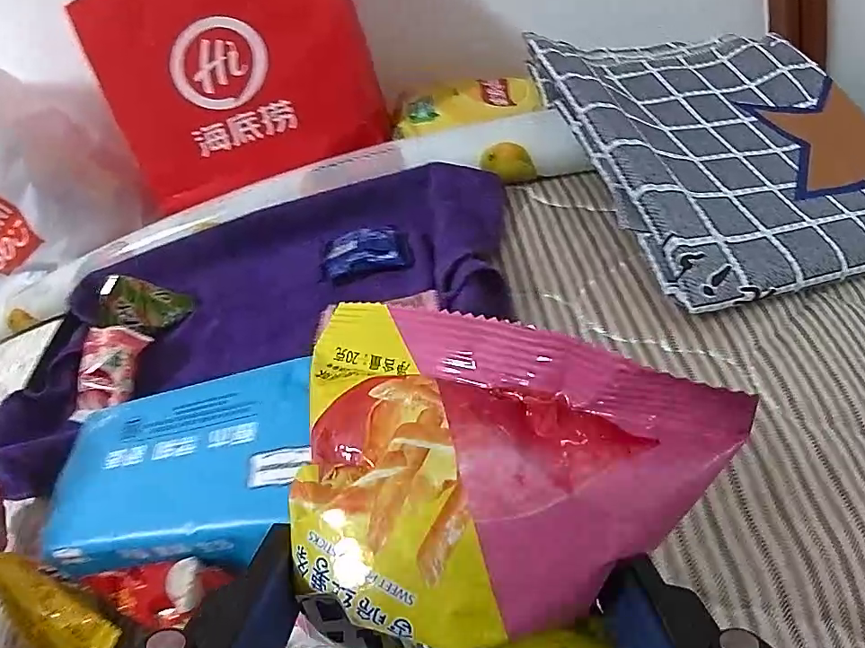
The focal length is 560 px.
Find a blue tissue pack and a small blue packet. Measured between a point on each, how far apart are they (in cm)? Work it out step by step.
Blue tissue pack: pixel (182, 472), depth ≈ 20.0 cm
Small blue packet: pixel (367, 249), depth ≈ 35.5 cm
Offset across the image ≈ 13.6 cm
Depth offset = 35.5 - 20.0 = 15.5 cm
Straight-line distance = √(offset across the image² + depth offset²) = √(13.6² + 15.5²) = 20.6 cm
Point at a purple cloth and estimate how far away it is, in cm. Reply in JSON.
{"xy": [252, 273], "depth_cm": 39.6}
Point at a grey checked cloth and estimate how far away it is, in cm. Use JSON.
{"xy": [701, 176], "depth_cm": 31.6}
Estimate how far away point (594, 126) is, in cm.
32.4
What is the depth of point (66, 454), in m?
0.273
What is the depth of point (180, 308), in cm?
37.4
